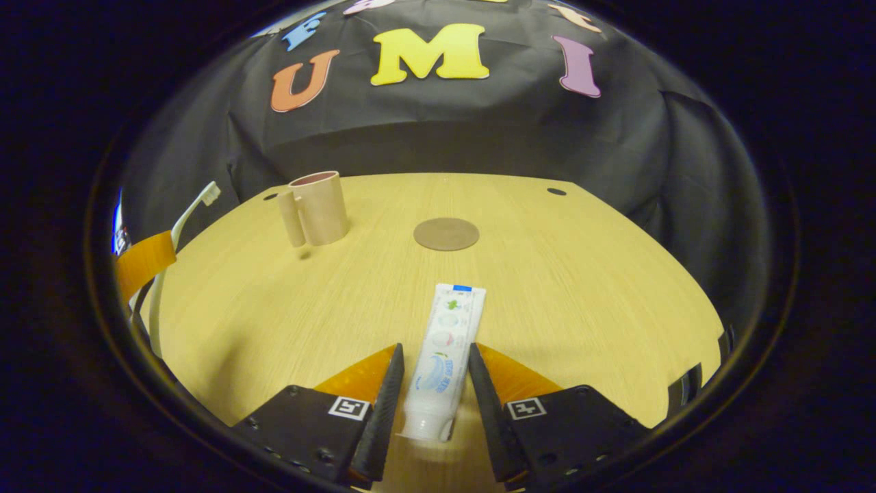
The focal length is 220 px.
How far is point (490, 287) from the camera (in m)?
0.23
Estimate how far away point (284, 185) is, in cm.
66.3
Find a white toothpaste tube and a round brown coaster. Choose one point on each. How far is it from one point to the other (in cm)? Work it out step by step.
White toothpaste tube: at (457, 303), depth: about 19.1 cm
Round brown coaster: at (442, 233), depth: about 32.4 cm
Gap across the image: about 8.4 cm
Depth gap = 32.4 - 19.1 = 13.3 cm
Straight-line distance = sqrt(gap across the image^2 + depth gap^2) = sqrt(8.4^2 + 13.3^2) = 15.7 cm
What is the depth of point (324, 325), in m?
0.18
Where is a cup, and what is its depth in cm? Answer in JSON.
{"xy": [311, 197], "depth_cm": 24.9}
